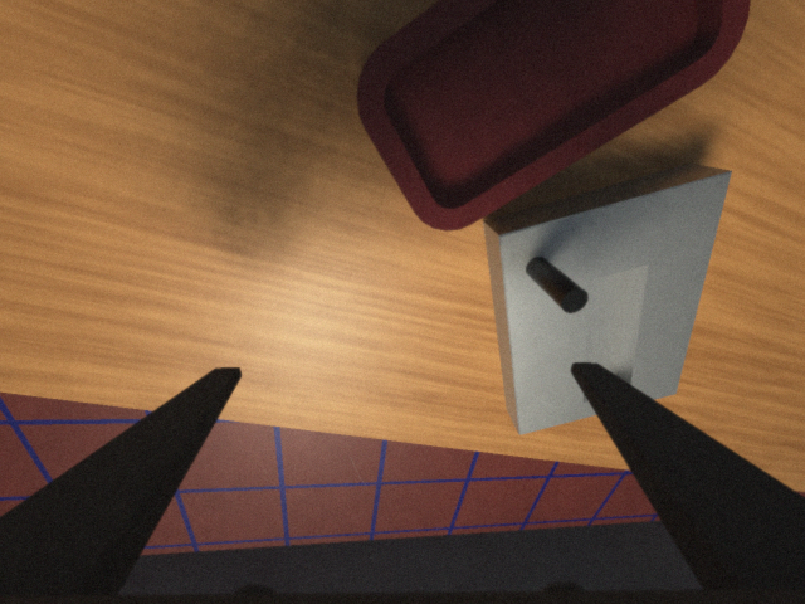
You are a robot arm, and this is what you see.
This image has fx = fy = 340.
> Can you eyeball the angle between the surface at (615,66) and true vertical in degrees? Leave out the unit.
90
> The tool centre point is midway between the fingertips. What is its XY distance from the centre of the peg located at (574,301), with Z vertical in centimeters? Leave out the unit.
5.4
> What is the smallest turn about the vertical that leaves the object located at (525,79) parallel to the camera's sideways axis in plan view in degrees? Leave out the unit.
31
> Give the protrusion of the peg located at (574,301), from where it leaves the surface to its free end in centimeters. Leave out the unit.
2.5
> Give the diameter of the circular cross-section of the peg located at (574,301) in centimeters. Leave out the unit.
0.8
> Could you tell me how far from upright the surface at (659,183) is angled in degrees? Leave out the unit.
0
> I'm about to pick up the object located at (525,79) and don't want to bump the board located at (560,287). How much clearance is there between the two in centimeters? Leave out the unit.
0.8
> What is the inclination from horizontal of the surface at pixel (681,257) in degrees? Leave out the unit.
0
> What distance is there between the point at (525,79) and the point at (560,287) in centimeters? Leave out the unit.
6.2
